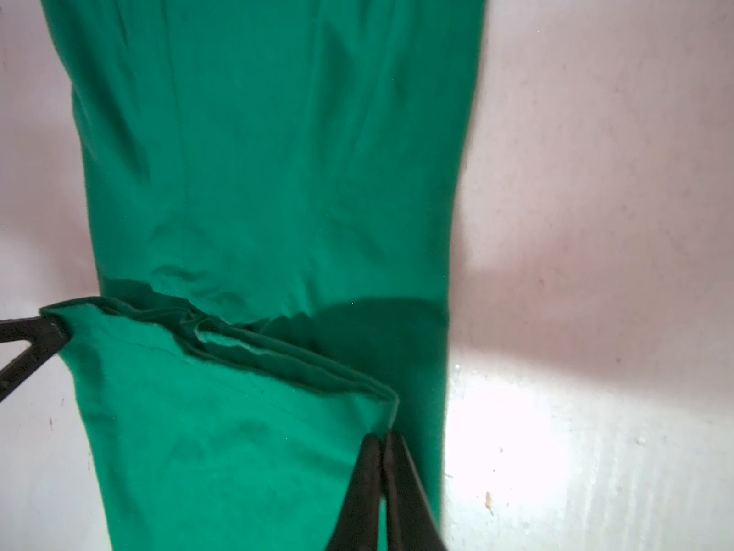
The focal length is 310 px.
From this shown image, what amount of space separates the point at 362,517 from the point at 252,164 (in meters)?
0.133

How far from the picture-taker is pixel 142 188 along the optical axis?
176 mm

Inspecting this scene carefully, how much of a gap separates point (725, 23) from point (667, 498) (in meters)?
0.137

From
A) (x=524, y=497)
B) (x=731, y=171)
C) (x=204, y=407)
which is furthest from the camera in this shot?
(x=204, y=407)

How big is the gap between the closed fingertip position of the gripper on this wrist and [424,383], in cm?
4.0

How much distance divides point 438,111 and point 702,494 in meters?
0.149

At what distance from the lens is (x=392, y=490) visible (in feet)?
0.230

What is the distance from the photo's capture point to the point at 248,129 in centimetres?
14.1

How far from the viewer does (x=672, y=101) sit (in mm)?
87

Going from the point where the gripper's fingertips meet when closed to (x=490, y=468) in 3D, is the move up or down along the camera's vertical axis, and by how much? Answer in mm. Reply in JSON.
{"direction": "down", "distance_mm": 24}

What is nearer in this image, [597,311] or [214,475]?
[597,311]

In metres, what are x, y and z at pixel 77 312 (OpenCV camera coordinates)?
(-0.176, 0.021, 0.197)

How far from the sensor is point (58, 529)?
304 millimetres

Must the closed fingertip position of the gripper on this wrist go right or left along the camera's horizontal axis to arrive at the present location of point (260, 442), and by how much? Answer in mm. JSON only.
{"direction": "left", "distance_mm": 55}

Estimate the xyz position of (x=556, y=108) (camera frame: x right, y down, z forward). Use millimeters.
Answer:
(63, -52, 99)

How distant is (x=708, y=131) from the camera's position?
0.276 feet

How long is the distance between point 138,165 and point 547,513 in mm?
250

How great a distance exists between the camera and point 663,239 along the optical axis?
0.092 metres

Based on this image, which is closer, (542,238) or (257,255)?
(542,238)

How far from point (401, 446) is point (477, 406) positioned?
5.2cm

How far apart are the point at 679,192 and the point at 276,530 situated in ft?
0.690

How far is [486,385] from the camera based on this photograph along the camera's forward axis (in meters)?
0.120

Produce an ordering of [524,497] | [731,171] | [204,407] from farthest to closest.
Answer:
[204,407], [524,497], [731,171]

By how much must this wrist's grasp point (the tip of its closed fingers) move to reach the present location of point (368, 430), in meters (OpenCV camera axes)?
(-0.003, 0.011, 0.035)

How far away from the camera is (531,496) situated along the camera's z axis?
0.388 ft

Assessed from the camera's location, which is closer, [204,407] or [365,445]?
[365,445]

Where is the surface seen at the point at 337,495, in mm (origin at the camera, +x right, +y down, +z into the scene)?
(-13, 94, 142)
